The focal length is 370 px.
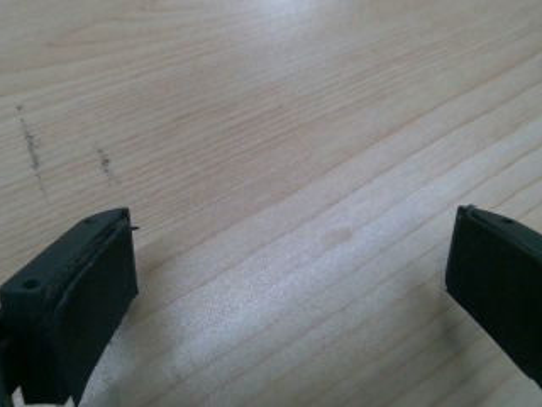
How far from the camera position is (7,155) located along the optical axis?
0.394 feet

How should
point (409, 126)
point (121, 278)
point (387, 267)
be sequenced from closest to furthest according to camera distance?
point (121, 278)
point (387, 267)
point (409, 126)

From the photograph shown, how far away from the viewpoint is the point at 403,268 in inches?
4.32

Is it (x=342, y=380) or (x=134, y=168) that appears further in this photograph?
(x=134, y=168)

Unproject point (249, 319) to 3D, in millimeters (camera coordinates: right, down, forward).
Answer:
(-6, 32, 102)

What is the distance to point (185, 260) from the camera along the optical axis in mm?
108

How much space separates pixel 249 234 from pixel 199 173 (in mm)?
27

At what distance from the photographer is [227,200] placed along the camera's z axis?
0.381 ft

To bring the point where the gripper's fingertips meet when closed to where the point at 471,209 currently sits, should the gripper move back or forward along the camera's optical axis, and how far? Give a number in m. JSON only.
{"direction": "back", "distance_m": 0.029}

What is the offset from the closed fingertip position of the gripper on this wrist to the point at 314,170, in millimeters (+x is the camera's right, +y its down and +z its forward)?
(11, -18, 8)

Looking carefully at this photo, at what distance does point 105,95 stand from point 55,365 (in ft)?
0.337

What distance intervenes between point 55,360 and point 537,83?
0.568 ft

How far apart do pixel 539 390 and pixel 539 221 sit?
5.0cm

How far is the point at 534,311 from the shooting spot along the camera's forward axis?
0.070 metres

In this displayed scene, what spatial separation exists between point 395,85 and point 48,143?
0.414ft

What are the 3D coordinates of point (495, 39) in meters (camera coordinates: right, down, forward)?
(0.089, -0.065, 0.151)

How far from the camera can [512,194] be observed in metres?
0.122

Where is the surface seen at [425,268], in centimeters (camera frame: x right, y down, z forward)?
(4.5, 1.9, 11.0)

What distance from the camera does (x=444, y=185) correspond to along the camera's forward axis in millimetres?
122

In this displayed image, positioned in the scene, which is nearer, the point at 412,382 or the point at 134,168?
the point at 412,382

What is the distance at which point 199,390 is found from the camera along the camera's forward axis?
0.093m

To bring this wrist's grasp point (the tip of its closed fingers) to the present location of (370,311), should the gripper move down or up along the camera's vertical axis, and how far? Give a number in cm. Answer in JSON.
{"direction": "down", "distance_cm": 2.2}

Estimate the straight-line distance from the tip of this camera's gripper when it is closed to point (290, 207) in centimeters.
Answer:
0.7

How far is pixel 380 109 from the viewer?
0.439ft

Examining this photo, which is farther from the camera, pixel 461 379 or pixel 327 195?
pixel 327 195

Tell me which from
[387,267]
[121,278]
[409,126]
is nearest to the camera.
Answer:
[121,278]

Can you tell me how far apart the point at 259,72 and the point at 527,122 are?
9.7cm
